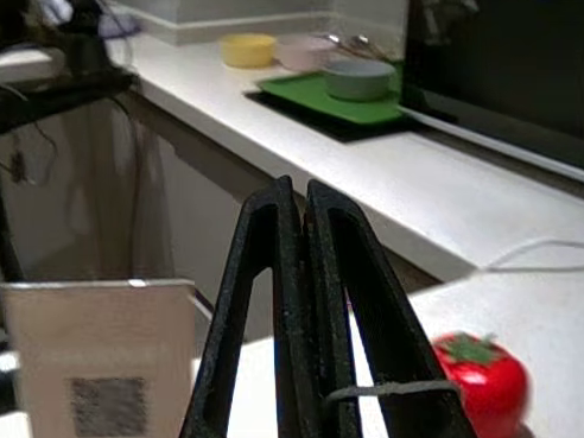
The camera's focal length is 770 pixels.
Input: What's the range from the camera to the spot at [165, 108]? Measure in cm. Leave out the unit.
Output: 138.3
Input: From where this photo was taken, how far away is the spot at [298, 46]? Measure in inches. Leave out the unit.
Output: 58.9
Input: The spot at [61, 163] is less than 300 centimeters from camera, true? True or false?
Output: True
